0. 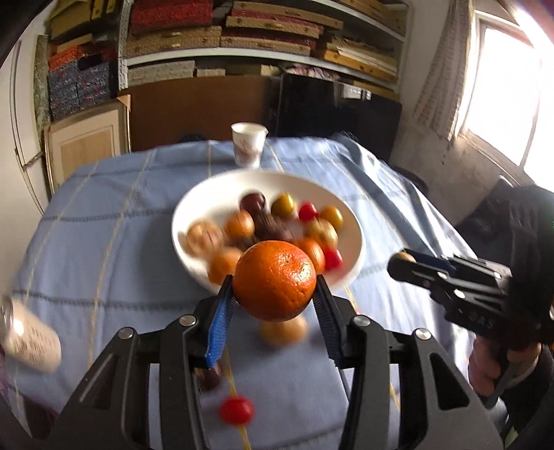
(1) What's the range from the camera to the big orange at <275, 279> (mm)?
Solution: Approximately 93 mm.
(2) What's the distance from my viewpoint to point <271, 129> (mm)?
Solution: Approximately 1229 mm.
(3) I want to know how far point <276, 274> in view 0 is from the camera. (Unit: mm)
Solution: Approximately 94 mm.
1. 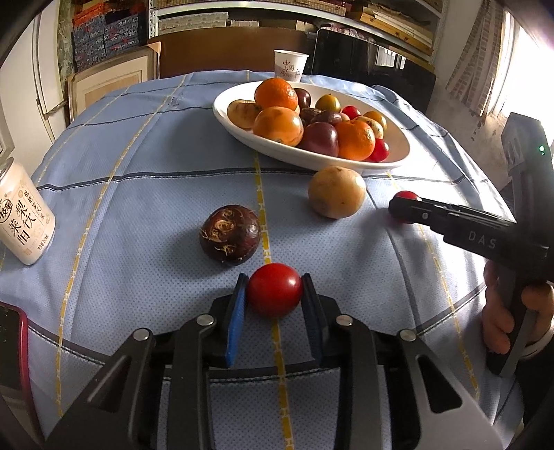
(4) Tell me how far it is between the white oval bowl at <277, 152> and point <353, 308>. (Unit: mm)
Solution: Approximately 133 mm.
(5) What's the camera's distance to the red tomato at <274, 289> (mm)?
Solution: Approximately 105 mm.
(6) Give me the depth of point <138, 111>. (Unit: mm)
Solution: Approximately 274 mm.
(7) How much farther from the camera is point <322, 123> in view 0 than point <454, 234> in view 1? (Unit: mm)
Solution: 1080 mm.
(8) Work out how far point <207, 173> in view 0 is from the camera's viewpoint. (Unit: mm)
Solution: Approximately 415 mm.
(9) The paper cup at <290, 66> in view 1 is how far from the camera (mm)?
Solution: Approximately 337 mm.
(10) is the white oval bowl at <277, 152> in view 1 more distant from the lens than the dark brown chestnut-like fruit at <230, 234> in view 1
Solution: Yes.
